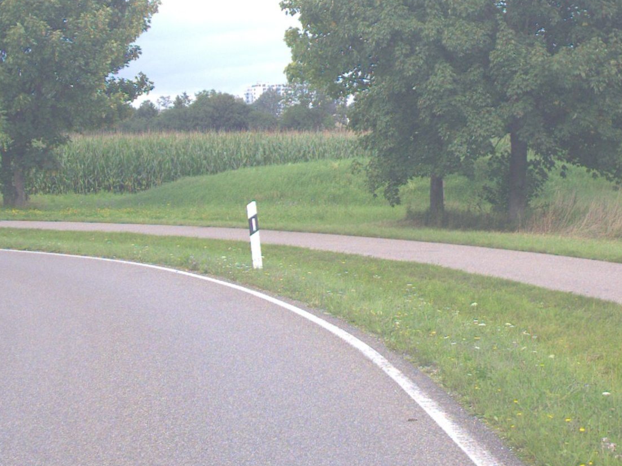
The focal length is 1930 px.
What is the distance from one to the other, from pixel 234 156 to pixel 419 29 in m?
36.5

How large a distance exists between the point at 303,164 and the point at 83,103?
824 cm

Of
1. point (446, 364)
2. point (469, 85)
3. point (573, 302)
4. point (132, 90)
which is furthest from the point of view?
point (132, 90)

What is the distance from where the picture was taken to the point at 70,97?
5703cm

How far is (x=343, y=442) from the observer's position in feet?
34.6

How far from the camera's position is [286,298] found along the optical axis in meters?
21.7

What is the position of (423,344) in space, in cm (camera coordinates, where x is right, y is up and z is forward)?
(88, -87, 1512)

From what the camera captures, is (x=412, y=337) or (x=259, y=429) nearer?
(x=259, y=429)

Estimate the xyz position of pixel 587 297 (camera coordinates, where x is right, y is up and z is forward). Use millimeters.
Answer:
(3227, -751, 22622)

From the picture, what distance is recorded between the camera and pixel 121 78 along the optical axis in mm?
56676

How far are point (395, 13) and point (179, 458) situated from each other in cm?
2991

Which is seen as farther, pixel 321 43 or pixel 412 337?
pixel 321 43

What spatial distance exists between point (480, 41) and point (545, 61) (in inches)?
52.8

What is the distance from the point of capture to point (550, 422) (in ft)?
34.2

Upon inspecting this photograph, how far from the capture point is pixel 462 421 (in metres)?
11.4

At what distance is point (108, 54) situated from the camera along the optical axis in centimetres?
5674

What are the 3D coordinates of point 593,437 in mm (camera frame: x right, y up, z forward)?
(1480, -1066, 10173)

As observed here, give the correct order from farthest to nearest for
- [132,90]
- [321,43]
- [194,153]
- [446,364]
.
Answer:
[194,153] → [132,90] → [321,43] → [446,364]

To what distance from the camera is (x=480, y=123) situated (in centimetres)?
3887

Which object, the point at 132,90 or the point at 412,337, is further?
the point at 132,90

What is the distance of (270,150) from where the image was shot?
75187mm

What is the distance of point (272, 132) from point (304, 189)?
19.9m

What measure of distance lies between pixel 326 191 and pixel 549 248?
2496 centimetres
